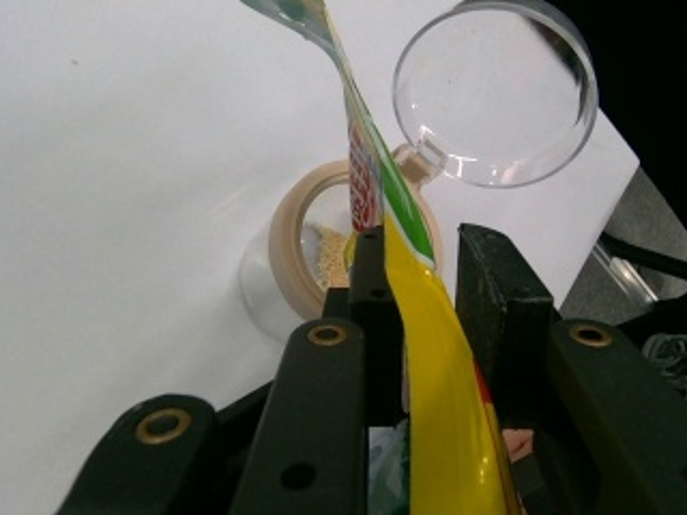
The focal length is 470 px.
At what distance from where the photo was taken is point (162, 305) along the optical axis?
0.256 metres

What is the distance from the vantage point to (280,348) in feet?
0.899

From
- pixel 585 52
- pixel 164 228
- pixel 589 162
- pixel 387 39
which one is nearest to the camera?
pixel 585 52

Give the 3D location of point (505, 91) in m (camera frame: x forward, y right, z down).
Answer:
(0.179, 0.064, -0.066)

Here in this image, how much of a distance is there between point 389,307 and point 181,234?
0.695ft

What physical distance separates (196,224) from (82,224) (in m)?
0.055

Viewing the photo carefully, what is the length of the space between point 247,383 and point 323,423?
21.7 centimetres

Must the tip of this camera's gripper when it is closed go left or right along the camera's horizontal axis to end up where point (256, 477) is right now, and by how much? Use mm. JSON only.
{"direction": "left", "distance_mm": 28}

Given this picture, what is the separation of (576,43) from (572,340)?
124mm

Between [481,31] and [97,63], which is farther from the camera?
[97,63]

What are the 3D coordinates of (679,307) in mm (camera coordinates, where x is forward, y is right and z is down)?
(410, 315, 47)

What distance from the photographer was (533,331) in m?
0.076

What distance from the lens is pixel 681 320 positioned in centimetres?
41.1

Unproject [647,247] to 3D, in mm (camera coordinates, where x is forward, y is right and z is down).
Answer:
(1355, 935, -30)

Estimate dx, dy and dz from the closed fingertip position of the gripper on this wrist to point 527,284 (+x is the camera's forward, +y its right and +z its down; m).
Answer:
(-0.032, 0.013, 0.003)

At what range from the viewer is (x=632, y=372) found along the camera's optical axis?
62mm

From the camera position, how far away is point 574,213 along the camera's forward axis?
39.0cm

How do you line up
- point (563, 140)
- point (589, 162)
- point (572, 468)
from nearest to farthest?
point (572, 468), point (563, 140), point (589, 162)

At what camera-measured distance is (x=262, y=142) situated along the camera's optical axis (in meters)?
0.299

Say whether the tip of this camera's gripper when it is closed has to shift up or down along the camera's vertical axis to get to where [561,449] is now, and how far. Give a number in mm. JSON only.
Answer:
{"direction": "down", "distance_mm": 28}

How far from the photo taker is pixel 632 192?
54.66 inches

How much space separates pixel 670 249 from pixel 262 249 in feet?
5.086

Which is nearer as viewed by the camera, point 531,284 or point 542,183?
point 531,284

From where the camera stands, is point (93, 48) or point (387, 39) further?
point (387, 39)

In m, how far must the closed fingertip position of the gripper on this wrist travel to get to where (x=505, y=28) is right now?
0.102

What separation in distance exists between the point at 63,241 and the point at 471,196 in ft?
0.871

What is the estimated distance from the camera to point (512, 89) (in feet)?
0.580
